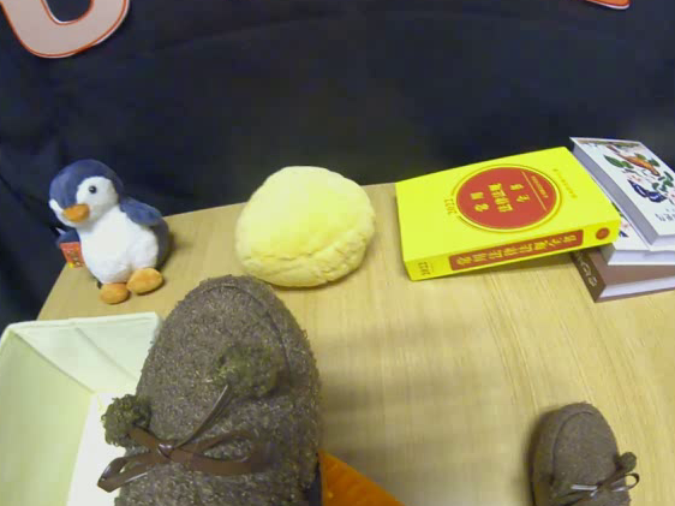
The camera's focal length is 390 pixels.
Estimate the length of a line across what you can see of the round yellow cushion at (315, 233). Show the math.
True size ≈ 15.3 cm
Opposite edges: (245, 203), (364, 255)
Size in the image = sqrt((364 - 245)^2 + (255 - 203)^2) = 130 px
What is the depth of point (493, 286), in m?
0.43
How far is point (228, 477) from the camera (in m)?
0.10
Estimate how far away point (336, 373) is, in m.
0.40
